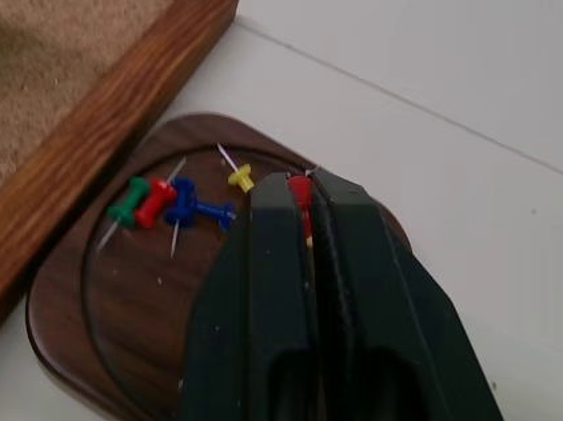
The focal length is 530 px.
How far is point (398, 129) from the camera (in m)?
0.204
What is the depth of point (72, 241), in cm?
13.3
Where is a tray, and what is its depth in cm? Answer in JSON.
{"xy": [94, 323], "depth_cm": 12.5}
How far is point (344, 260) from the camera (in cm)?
6.8
